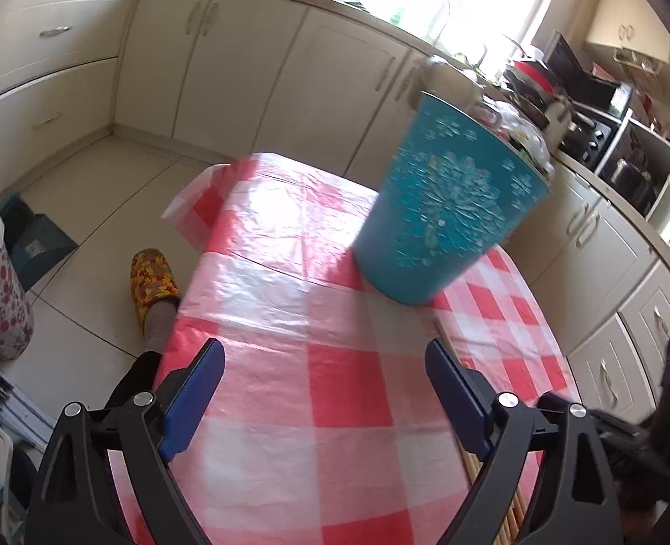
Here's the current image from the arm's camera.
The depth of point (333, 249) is 27 cm.
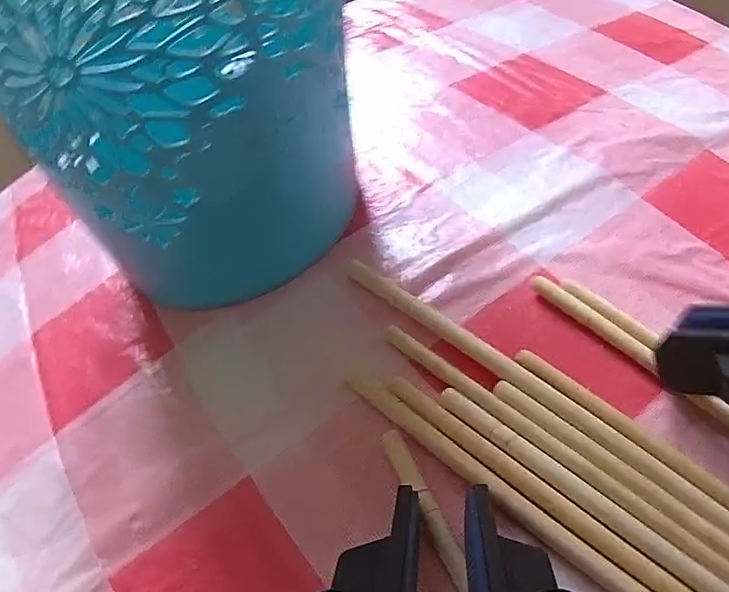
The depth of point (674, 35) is 27 cm.
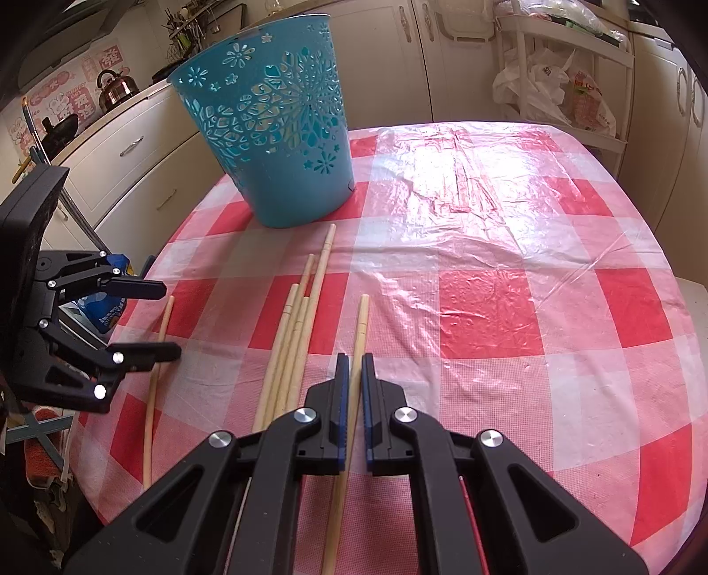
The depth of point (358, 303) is 16 cm.
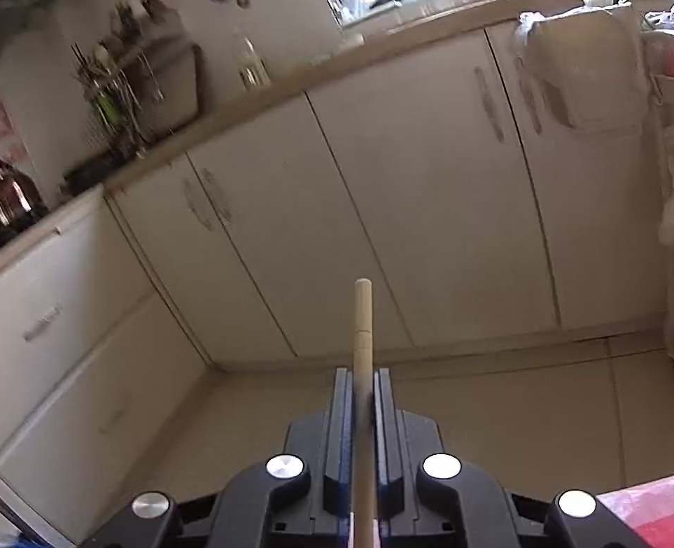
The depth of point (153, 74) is 138 cm.
